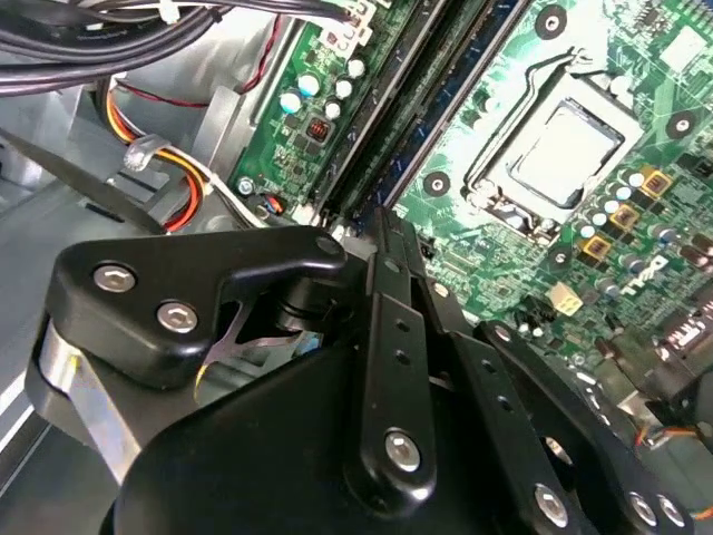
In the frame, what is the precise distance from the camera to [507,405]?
87 mm

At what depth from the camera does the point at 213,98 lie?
183mm

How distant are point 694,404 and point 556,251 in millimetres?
86

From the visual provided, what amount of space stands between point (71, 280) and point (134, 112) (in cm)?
15.1

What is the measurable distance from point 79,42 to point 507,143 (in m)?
0.155

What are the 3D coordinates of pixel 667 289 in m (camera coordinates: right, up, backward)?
(0.165, -0.013, -0.230)

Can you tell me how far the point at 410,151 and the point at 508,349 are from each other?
0.311ft

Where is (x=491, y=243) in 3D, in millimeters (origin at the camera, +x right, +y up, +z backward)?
(67, 10, -215)

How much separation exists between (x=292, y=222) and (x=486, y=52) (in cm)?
10.7

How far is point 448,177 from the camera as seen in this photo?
7.77 inches

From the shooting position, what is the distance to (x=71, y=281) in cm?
6.9

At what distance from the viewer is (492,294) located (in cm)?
23.0

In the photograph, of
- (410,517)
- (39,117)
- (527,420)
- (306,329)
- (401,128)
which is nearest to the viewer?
(410,517)

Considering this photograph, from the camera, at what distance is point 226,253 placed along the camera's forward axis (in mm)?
95

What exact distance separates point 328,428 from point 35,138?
0.460 feet

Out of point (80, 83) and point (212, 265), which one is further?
point (80, 83)

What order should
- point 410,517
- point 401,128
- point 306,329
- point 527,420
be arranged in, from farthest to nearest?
point 401,128
point 306,329
point 527,420
point 410,517

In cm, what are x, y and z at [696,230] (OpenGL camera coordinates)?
(16.7, 1.6, -21.3)

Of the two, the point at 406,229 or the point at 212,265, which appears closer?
the point at 212,265

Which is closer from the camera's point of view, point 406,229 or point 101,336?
point 101,336

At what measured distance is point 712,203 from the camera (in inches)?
8.09

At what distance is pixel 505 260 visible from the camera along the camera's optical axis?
8.64 inches

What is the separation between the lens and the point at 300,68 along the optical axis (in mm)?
172
